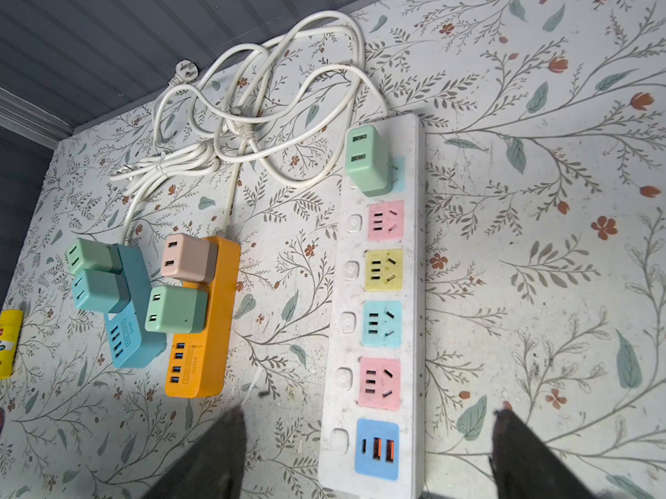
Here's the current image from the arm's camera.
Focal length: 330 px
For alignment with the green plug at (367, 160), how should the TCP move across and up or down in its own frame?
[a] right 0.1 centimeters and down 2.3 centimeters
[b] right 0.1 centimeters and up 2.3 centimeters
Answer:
b
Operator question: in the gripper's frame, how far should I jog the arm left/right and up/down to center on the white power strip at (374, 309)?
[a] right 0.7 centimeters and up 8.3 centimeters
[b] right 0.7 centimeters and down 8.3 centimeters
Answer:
b
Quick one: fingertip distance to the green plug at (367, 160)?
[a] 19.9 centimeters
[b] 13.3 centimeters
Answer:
a
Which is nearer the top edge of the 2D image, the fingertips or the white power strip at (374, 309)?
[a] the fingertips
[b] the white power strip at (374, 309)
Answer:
b
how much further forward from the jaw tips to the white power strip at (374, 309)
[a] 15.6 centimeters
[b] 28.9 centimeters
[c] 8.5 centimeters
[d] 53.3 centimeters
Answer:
a
